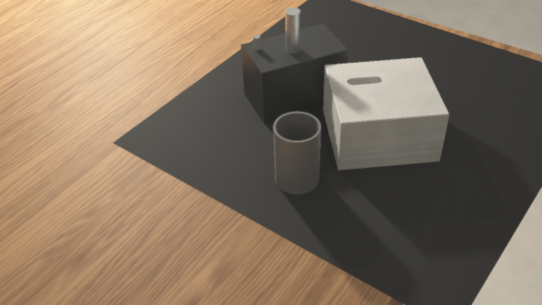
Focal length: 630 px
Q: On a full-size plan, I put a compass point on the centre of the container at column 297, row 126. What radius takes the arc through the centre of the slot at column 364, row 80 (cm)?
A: 7.3 cm
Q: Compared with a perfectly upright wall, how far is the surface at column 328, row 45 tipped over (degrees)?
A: 90 deg
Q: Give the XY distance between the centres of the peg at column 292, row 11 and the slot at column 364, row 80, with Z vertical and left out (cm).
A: 6.1 cm
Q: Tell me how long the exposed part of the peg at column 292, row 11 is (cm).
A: 3.2 cm
